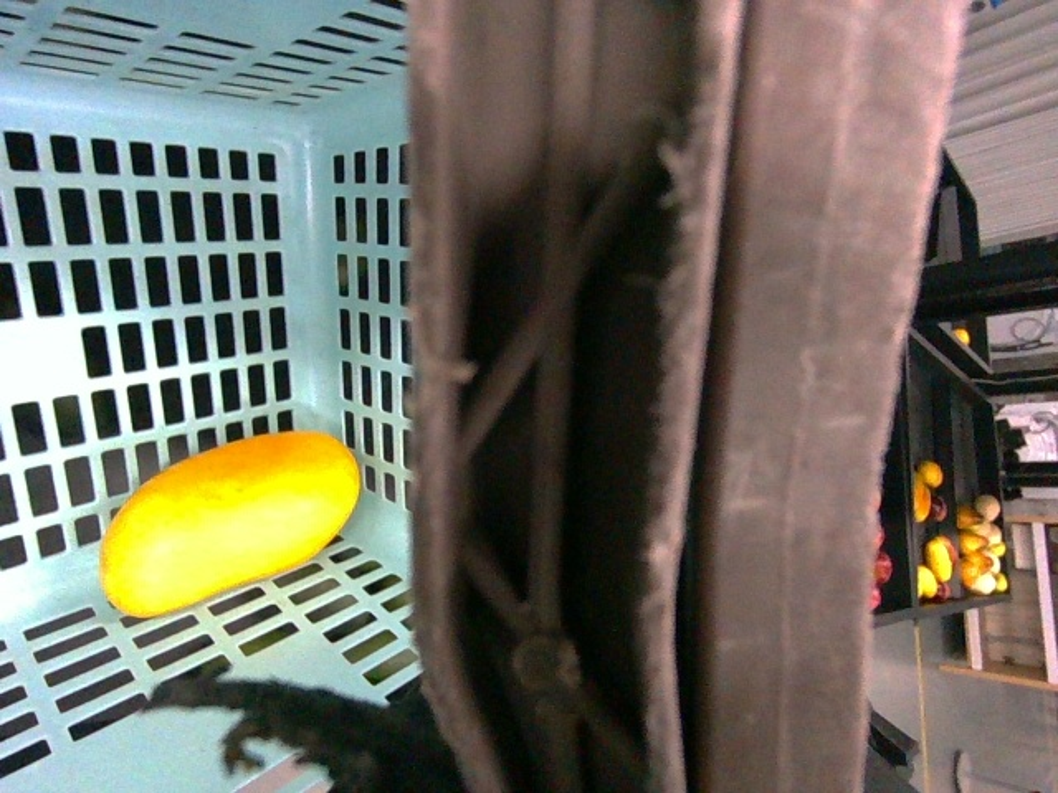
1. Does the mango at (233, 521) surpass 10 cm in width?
No.
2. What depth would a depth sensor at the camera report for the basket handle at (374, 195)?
Roughly 29.2 cm.
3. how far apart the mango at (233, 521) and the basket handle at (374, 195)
Roughly 15.5 cm.
